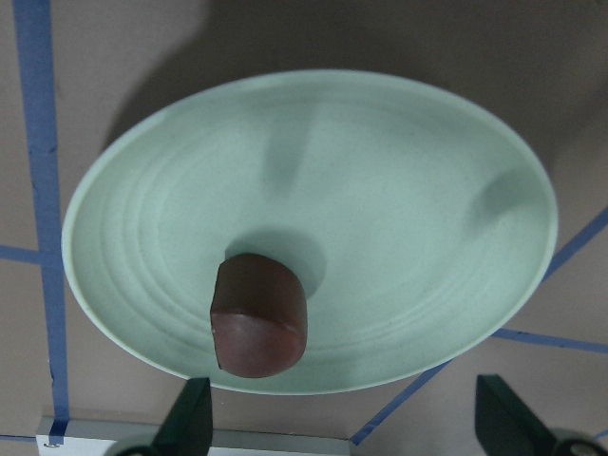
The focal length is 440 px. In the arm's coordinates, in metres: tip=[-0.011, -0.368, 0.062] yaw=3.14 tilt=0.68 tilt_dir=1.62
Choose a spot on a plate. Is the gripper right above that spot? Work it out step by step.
Plate: at (408, 209)
Spot straight below the gripper: (326, 255)
Gap right in the picture: about 0.034 m
Gap up in the picture: about 0.027 m
Picture right, in the arm's axes = (cos(yaw), sin(yaw)) = (cos(3.14), sin(3.14)) = (-1.000, 0.002)
Picture up, in the arm's axes = (-sin(yaw), cos(yaw)) = (-0.002, -1.000)
Move = gap right * picture right + gap up * picture up = 0.034 * (-1.000, 0.002) + 0.027 * (-0.002, -1.000) = (-0.034, -0.027) m
Target = tip + move = (-0.011, -0.368) + (-0.034, -0.027) = (-0.045, -0.395) m
Length of the move = sqrt((-0.034)^2 + (-0.027)^2) = 0.043 m
Lined up (within 0.02 m)? 0.043 >= 0.02, so no
